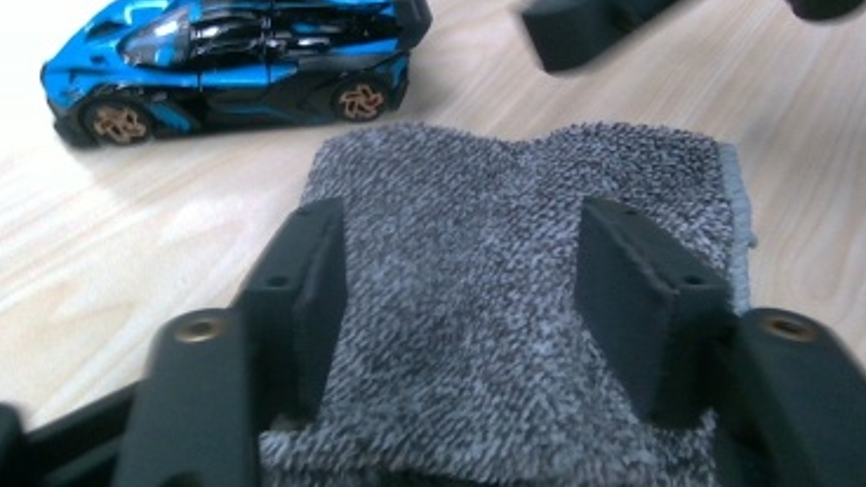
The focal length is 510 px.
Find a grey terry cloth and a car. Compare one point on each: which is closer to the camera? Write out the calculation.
Grey terry cloth: at (474, 396), depth ≈ 10.3 cm
Car: at (184, 64), depth ≈ 18.7 cm
Compare the depths: 10.3 < 18.7
Closer to the camera: grey terry cloth
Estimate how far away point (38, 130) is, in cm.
19.7
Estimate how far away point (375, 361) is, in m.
0.11
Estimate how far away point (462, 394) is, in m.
0.10
